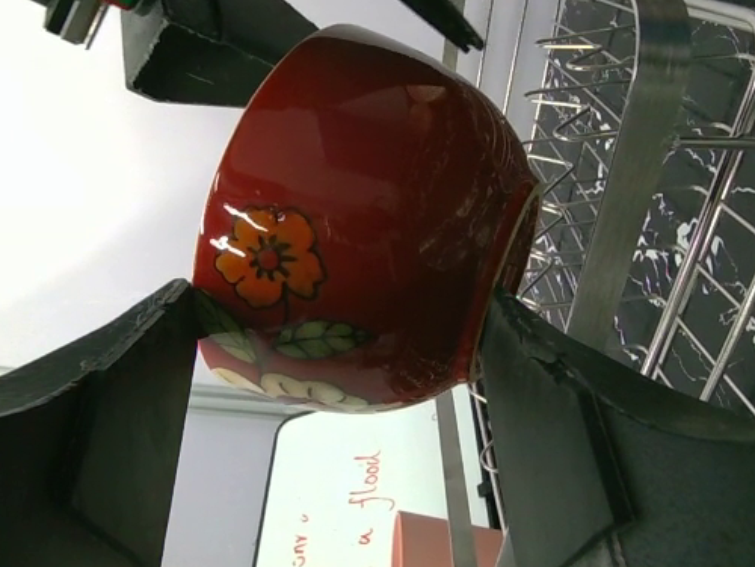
How wide do my fingers need to spread to hold the glossy red bowl?
(A) 78 mm
(B) 46 mm
Answer: A
